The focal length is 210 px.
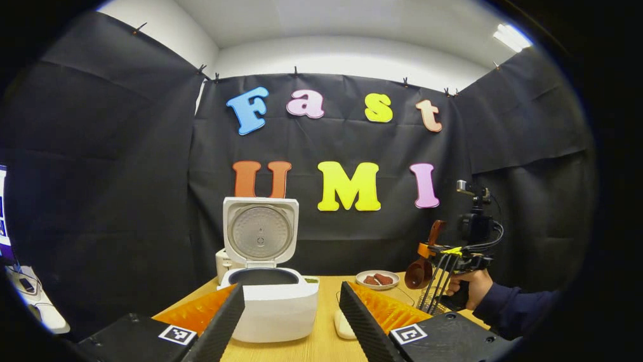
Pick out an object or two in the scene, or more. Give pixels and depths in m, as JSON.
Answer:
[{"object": "cooker", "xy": [267, 296], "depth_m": 0.313}]

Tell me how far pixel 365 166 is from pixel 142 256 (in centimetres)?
121.5

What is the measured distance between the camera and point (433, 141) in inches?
42.63

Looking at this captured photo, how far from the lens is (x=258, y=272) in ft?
1.80

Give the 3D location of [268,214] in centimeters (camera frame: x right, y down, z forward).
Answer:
(-15.7, 11.3, 57.5)

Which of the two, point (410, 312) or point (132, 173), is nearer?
point (410, 312)

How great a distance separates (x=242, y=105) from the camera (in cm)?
108.3

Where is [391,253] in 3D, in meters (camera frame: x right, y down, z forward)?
(0.400, 0.441, 1.004)

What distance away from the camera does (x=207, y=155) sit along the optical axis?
38.61 inches

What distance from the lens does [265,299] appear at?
302 millimetres

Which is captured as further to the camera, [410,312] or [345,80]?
[345,80]

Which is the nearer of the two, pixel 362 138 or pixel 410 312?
pixel 410 312

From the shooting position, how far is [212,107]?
3.374 ft

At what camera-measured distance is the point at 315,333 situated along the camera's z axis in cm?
37.6

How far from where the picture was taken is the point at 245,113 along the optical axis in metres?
1.08

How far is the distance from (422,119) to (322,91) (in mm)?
645

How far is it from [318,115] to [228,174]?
0.62 metres

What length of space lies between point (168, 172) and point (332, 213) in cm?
86.7
